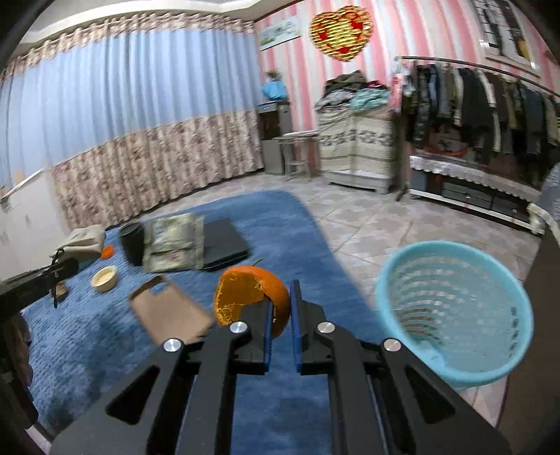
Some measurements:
- camera range to the flat black case at (224,241): 34.9 cm.
- measured depth of the light blue basket at (455,315): 28.1 cm.
- lens-to-black cylinder at (132,243) distance: 31.7 cm.
- true distance the tan phone case at (172,309) to the grey-green packet at (174,241): 11.9 cm.
